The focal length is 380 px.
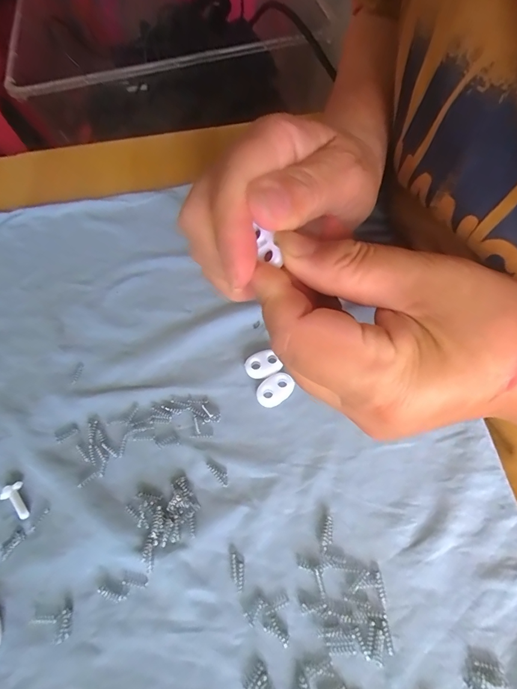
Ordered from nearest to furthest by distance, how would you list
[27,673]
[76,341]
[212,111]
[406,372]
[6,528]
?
[406,372]
[27,673]
[6,528]
[76,341]
[212,111]

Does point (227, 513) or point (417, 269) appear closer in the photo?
point (417, 269)

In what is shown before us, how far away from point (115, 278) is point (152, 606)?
0.631ft

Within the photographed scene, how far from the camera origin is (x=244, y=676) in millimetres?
156

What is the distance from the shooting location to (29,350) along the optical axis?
0.238 metres

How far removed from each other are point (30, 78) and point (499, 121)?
0.421 m

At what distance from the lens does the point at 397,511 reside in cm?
18.2

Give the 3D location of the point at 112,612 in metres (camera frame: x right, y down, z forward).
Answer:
(-0.066, 0.121, 0.170)

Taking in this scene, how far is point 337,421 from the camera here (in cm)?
20.3

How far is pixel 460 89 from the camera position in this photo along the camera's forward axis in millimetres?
166

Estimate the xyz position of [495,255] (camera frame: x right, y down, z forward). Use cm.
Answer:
(10.4, -3.9, 16.6)

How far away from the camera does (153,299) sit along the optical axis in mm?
249

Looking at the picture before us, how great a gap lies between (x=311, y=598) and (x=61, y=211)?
0.993 ft

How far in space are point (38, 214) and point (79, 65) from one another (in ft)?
1.070

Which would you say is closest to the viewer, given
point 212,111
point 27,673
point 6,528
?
point 27,673

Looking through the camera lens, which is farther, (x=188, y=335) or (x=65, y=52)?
(x=65, y=52)

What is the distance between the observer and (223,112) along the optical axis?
17.93 inches

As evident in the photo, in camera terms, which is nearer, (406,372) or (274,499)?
(406,372)

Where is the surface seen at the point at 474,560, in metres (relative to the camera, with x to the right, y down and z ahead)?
(0.097, 0.097, 0.170)

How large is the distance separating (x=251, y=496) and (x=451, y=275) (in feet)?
0.443

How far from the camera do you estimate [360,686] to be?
15.2 centimetres

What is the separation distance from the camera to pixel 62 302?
0.251 meters

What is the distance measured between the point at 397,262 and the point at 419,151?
9.9 centimetres
